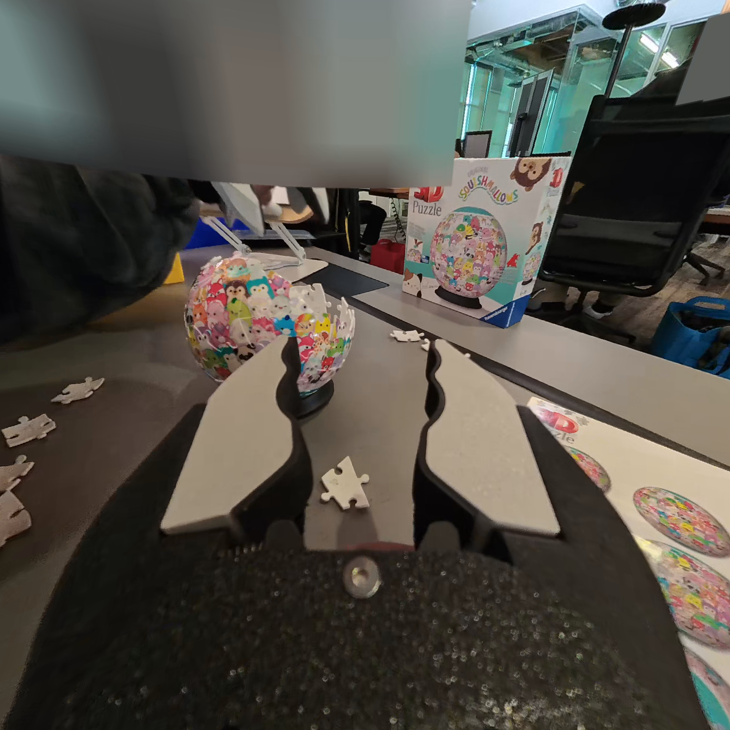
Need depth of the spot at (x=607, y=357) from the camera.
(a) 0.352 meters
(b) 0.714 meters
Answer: a
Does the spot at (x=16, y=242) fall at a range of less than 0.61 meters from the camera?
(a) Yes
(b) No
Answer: a
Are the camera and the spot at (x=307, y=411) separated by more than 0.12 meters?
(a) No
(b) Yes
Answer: b
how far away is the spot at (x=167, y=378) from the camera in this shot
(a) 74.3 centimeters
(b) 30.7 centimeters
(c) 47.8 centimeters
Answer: b
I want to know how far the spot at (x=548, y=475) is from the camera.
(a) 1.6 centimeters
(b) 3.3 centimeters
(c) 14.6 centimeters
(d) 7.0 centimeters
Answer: d
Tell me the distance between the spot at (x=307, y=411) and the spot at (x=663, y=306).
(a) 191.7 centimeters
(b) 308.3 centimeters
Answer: b
